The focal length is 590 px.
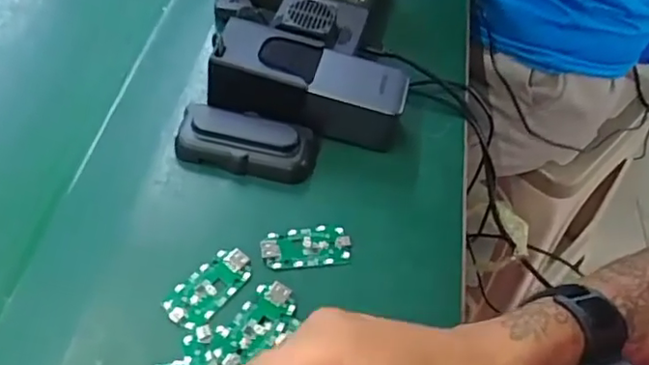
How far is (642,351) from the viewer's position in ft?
1.151

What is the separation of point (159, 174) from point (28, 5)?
0.260 meters

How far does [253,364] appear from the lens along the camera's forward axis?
252 millimetres

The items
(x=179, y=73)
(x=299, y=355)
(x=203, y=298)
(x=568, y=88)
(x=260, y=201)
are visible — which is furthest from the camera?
(x=568, y=88)

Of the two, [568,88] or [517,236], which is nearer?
[517,236]

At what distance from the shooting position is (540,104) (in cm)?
72.2

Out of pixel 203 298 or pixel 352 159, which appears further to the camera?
pixel 352 159

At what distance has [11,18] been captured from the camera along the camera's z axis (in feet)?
1.876

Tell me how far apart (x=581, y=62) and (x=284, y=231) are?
0.478 metres

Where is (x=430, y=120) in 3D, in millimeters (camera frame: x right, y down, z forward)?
(93, -55, 523)

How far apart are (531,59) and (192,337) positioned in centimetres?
53.7

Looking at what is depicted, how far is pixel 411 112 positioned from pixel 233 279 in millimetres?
225

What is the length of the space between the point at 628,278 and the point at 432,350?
0.180 meters

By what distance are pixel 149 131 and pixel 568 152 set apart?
579 mm

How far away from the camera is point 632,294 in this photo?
0.357 m

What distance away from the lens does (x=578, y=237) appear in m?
1.102

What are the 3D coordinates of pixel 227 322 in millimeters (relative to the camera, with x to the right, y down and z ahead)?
(-63, 91, 388)

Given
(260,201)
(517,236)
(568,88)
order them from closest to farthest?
(260,201) < (517,236) < (568,88)

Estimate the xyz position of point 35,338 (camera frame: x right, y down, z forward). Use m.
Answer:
(-0.184, 0.099, 0.378)

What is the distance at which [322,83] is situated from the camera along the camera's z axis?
0.460 m

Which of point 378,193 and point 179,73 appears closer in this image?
point 378,193

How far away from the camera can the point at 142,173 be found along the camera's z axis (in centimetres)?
46.0

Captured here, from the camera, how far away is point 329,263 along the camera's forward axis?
1.406ft
